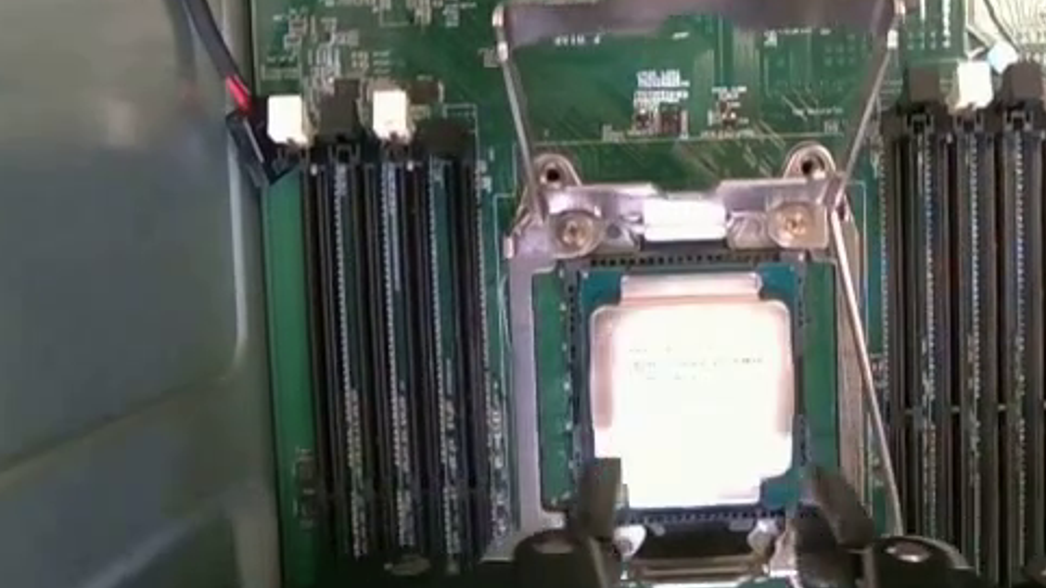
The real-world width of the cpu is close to 4 cm.
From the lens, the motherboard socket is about 19 cm away.
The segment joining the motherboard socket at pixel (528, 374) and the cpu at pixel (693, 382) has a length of 4 cm.
